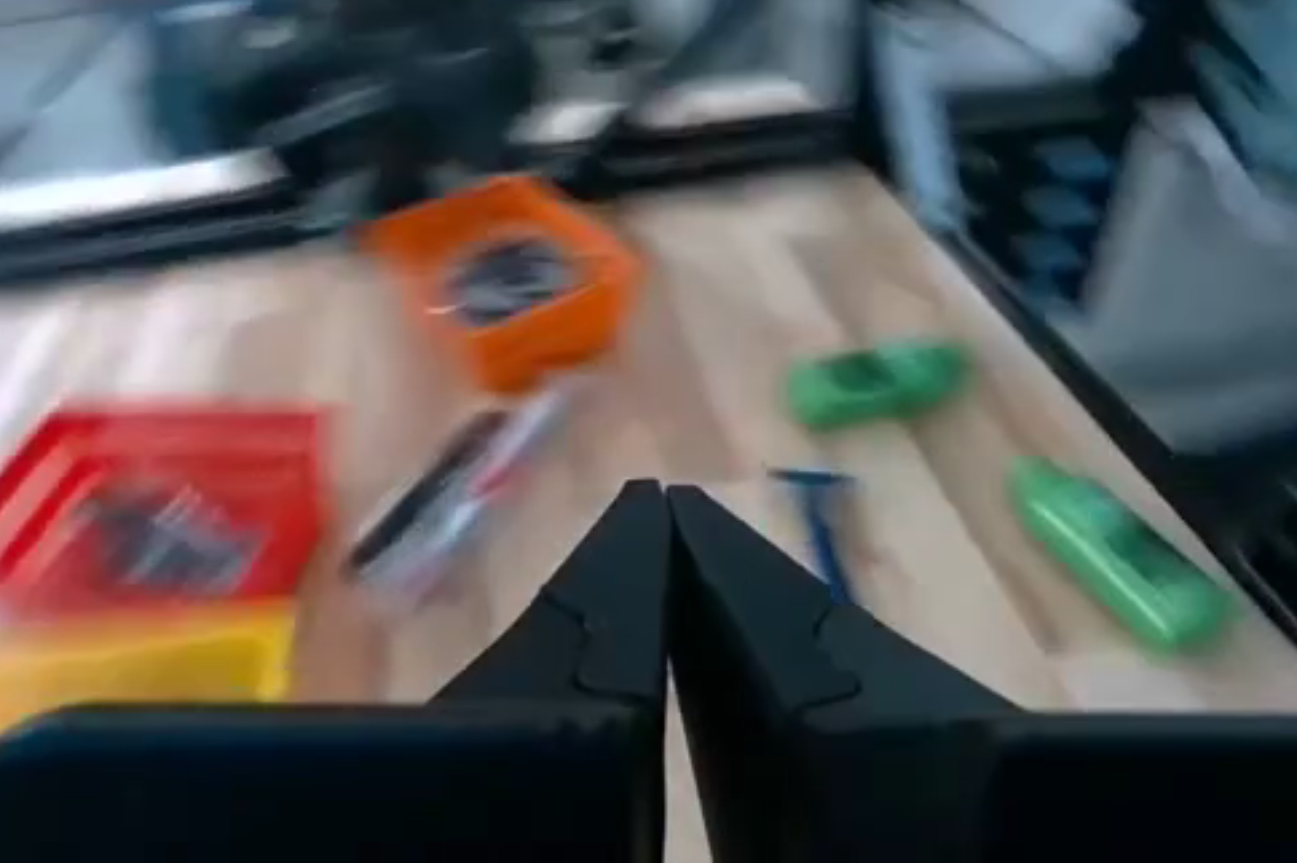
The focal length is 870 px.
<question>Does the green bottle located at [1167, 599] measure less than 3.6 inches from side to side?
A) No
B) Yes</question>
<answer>B) Yes</answer>
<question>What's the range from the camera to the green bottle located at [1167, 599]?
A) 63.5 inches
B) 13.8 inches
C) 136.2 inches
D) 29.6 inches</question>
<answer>B) 13.8 inches</answer>
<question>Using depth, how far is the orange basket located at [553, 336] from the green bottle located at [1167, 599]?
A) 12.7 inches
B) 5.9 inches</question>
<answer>A) 12.7 inches</answer>
